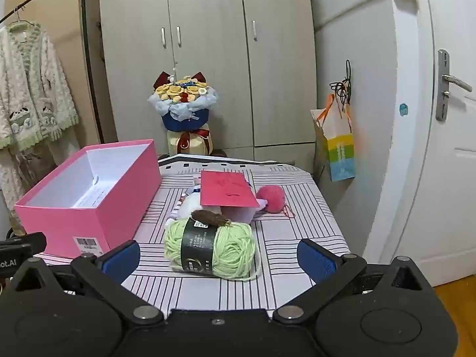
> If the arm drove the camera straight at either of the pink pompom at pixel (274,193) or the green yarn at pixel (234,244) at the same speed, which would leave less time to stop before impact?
the green yarn
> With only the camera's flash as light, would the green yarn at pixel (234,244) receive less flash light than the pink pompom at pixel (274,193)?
no
